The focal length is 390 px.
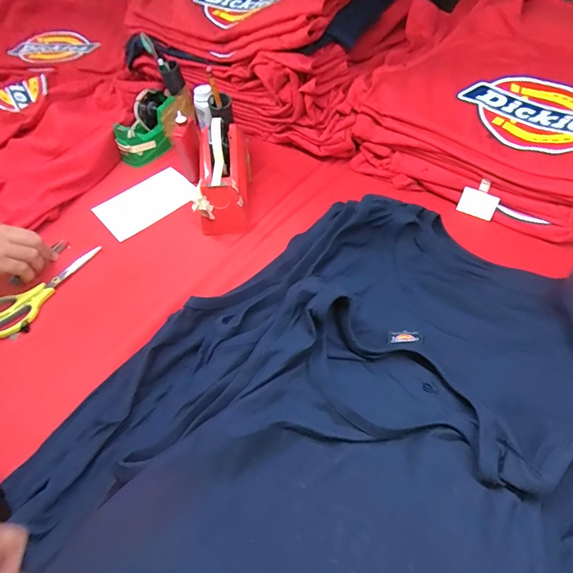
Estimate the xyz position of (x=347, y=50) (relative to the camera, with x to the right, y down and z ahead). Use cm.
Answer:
(10.4, -40.3, 66.9)

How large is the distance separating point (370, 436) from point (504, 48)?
649 mm

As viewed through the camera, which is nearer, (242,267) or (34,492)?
(34,492)

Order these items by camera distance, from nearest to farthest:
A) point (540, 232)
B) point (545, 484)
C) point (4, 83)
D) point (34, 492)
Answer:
point (545, 484), point (34, 492), point (540, 232), point (4, 83)

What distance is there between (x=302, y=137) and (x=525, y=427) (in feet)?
1.90

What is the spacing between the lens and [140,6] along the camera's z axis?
2.703 ft

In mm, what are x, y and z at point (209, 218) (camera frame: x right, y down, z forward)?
(-119, -105, 605)

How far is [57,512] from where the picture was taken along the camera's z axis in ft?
1.28

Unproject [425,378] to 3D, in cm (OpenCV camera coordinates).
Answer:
(15.9, 10.5, 44.6)

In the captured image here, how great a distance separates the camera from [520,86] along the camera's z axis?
24.04 inches

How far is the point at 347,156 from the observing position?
0.72 metres

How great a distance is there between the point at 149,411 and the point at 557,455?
0.41 m

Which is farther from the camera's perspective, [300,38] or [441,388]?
[300,38]

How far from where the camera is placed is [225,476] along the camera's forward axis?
0.38m

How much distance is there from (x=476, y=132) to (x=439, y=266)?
0.23 metres

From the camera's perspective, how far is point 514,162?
58.0cm

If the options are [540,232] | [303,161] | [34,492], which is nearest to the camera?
[34,492]

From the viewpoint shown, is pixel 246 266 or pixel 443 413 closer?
pixel 443 413

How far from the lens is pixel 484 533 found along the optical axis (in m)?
0.34

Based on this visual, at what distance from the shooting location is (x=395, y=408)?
422 mm

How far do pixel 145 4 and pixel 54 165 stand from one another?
1.344ft

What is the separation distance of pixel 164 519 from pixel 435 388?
1.002ft

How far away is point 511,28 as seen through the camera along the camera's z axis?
25.61 inches
